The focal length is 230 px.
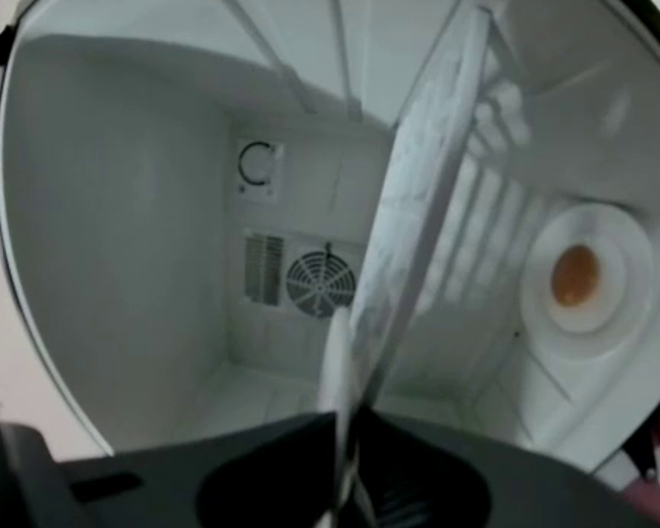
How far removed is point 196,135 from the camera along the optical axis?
18.4cm

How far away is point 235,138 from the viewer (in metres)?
0.23

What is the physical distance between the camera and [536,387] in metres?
0.16

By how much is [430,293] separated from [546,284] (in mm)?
132

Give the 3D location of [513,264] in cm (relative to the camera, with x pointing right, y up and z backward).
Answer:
(22.1, 0.7, -23.0)

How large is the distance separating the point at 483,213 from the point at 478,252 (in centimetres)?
4.6

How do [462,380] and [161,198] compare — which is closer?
[161,198]

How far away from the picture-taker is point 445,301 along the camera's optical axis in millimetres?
261

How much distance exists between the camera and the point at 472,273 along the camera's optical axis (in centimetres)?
24.6

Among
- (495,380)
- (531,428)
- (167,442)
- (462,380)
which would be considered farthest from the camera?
(462,380)

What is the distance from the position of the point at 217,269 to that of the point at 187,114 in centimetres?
17.1

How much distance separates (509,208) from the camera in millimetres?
218

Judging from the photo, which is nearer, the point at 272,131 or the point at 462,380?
the point at 272,131

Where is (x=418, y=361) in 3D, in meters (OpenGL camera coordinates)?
(0.126, -0.138, -0.292)

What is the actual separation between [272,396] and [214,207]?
25.9 cm

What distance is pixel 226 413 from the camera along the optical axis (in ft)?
0.81

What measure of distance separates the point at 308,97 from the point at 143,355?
0.25 m

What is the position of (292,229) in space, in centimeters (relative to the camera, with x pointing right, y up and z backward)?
(-4.2, 3.9, -25.7)

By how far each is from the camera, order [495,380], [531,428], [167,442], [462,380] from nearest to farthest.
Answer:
[531,428], [167,442], [495,380], [462,380]

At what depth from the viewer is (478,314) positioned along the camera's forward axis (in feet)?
0.85

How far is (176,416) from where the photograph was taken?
0.21 meters

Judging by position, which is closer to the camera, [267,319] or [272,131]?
[272,131]

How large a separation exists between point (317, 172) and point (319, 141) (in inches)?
1.22
